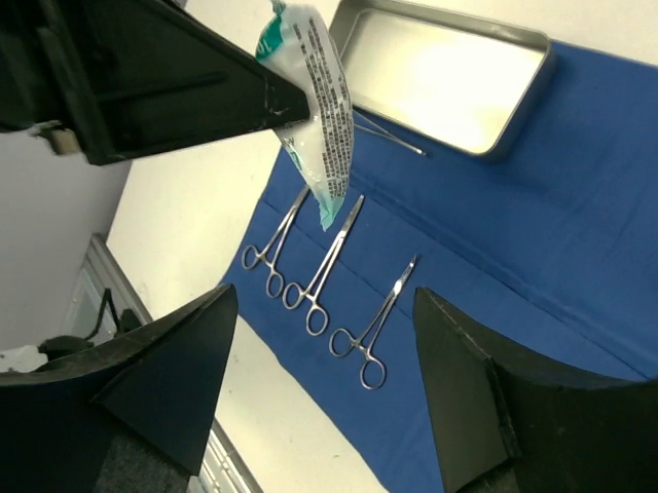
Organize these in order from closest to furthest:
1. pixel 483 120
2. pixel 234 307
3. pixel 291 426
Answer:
pixel 234 307
pixel 483 120
pixel 291 426

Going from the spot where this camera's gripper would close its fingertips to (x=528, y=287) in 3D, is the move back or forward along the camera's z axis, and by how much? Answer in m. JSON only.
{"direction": "forward", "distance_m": 0.130}

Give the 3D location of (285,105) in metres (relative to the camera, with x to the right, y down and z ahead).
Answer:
(-0.021, -0.058, 0.167)

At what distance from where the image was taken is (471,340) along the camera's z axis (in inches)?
3.62

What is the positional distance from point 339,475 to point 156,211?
447mm

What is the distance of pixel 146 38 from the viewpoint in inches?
6.01

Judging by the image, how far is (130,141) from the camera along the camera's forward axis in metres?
0.16

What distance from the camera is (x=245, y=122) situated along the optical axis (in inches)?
6.59

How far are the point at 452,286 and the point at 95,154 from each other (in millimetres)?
252

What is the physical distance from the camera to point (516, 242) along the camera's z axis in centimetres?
28.6

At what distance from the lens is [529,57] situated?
28.8cm

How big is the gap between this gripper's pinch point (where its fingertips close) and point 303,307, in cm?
26.3

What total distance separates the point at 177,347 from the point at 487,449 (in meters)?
0.07

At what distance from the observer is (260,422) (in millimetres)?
439

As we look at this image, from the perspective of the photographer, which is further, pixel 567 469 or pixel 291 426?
pixel 291 426

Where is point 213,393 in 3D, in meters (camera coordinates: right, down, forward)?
(-0.037, 0.045, 0.122)

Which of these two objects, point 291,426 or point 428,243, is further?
point 291,426

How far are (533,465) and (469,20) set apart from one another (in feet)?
1.12

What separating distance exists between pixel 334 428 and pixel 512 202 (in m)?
0.26

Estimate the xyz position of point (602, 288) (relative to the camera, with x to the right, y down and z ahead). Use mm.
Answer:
(168, 27, 252)

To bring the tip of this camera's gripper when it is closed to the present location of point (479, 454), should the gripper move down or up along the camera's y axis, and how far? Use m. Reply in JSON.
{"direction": "down", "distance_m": 0.022}

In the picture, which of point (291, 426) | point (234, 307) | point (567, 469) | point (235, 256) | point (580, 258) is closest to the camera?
point (567, 469)

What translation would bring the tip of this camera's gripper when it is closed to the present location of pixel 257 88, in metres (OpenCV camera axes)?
(-0.027, -0.082, 0.015)

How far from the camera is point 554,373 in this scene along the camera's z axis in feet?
0.23

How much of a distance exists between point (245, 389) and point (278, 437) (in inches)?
2.64

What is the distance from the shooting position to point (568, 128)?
271 mm

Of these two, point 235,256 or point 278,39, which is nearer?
point 278,39
